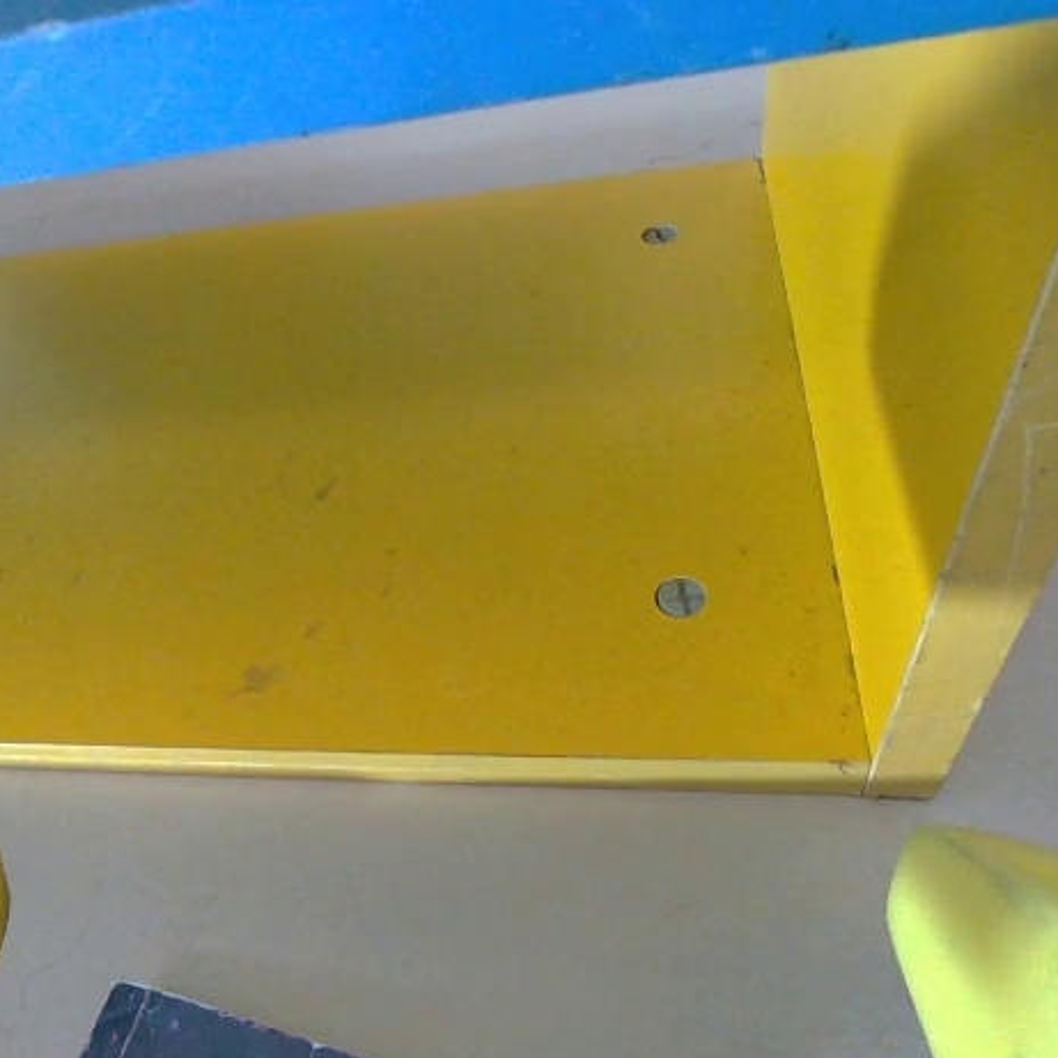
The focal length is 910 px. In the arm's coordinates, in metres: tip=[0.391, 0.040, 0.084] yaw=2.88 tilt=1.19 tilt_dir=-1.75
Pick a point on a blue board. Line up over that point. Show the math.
Blue board: pixel (159, 81)
Where the gripper would land: (529, 1030)
Error right in the image ≈ -0.010 m
Error up in the image ≈ 0.041 m
Image right, in the arm's axes = (cos(yaw), sin(yaw)) = (cos(2.88), sin(2.88)) = (-0.966, 0.259)
Image up, in the arm's axes = (-sin(yaw), cos(yaw)) = (-0.259, -0.966)
Move = error right × image right + error up × image up = -0.010 × (-0.966, 0.259) + 0.041 × (-0.259, -0.966) = (-0.001, -0.042) m
Goal = tip + move = (0.391, 0.040) + (-0.001, -0.042) = (0.390, -0.002) m
Length of the move = √((-0.001)² + (-0.042)²) = 0.042 m
Lined up already (within 0.02 m)? 0.042 ≥ 0.02, so no
